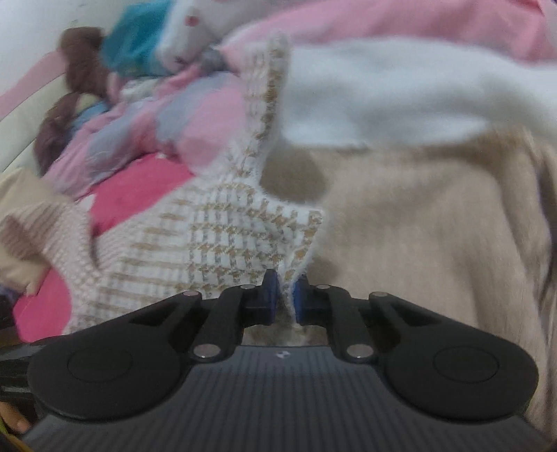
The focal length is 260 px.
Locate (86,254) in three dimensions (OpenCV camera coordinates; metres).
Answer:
(-0.247, 0.041, 0.255)

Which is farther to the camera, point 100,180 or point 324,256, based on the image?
point 100,180

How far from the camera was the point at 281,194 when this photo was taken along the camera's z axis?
0.648 feet

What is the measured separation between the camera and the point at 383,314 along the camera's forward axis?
0.244 ft

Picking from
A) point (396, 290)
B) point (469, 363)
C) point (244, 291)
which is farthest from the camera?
point (396, 290)

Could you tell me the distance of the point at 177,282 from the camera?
163 mm

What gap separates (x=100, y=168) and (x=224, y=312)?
532 mm

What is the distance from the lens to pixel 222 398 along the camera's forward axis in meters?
0.04

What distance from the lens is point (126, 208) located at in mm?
325

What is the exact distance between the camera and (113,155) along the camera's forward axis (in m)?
0.43

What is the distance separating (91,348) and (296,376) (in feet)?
0.17

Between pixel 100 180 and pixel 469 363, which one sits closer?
pixel 469 363

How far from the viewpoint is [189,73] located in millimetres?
421

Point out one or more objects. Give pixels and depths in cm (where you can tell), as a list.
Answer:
- beige garment (435, 223)
- small emblem (281, 355): 5.7 cm
- white cloth (383, 94)

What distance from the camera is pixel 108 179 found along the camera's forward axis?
462 mm

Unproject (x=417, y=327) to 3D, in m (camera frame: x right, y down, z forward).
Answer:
(0.037, 0.030, 0.062)

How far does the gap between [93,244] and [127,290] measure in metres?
0.19

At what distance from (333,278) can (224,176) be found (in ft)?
0.33
